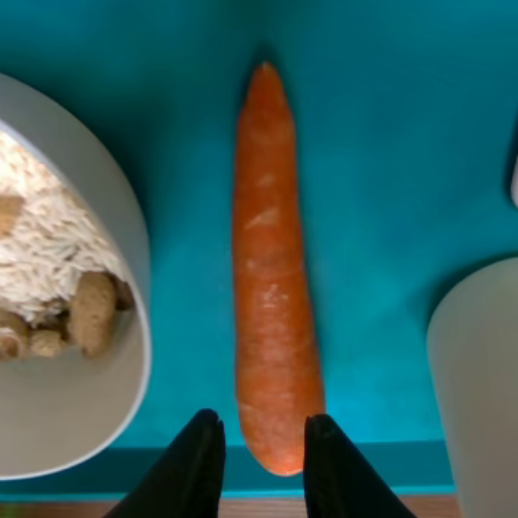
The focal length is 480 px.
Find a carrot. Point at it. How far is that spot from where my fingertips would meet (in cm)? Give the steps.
Where the fingertips would meet: at (259, 433), depth ≈ 9.5 cm
Carrot: at (281, 392), depth ≈ 14.7 cm
Ahead = object depth − fingertip depth = 14.7 − 9.5 = 5.2 cm
Right of the fingertips ≈ 0.6 cm
Down from the fingertips ≈ 0.6 cm
Straight-line distance = √(ahead² + right² + down²) = √(5.2² + 0.6² + 0.6²) = 5.3 cm
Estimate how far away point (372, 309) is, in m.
0.162
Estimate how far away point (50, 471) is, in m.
0.135
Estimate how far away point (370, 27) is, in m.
0.117
